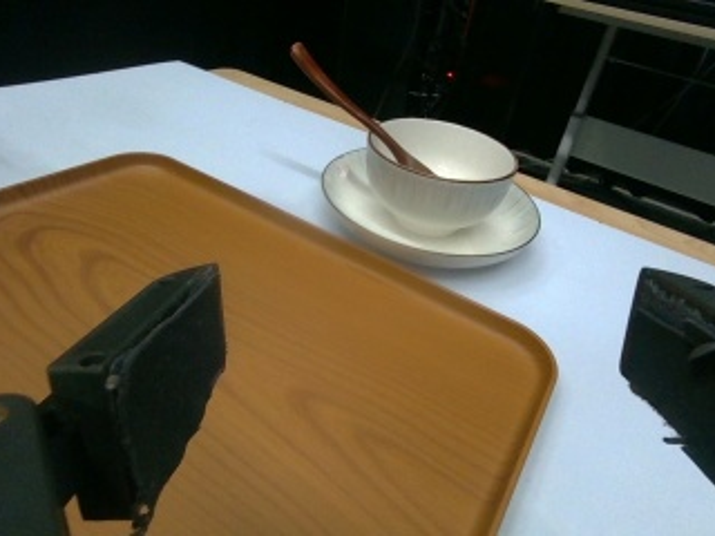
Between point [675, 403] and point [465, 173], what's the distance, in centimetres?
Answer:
33.4 centimetres
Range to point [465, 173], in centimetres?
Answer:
39.2 centimetres
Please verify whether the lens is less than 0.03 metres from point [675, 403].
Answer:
no
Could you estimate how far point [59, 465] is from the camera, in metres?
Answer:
0.066 metres
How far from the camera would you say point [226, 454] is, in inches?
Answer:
8.6 inches
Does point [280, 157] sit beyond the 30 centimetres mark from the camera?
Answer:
yes
